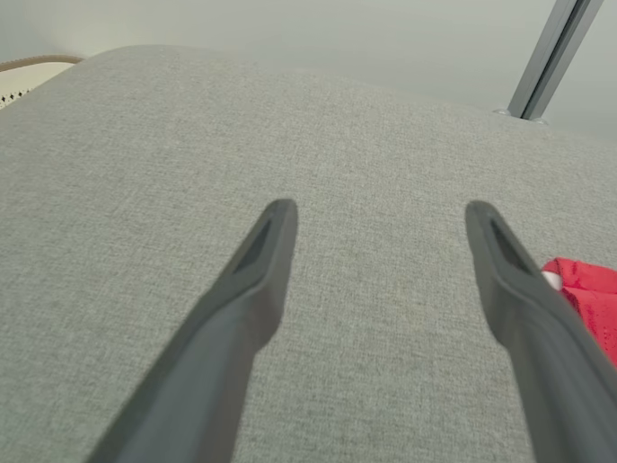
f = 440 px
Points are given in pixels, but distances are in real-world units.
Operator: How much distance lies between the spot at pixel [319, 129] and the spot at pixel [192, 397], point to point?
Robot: 0.296 m
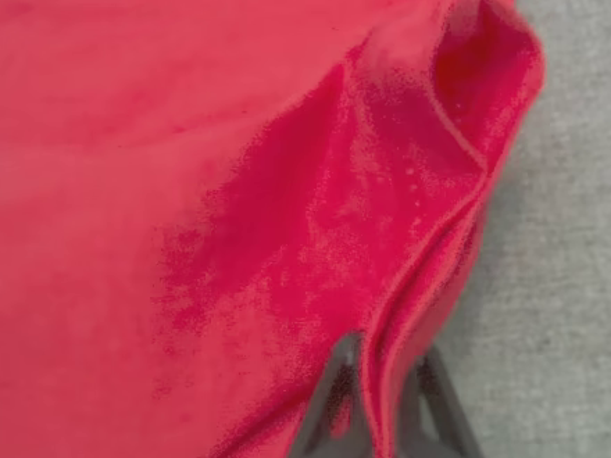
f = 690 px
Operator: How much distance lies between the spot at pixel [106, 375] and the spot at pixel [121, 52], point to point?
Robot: 0.082 m
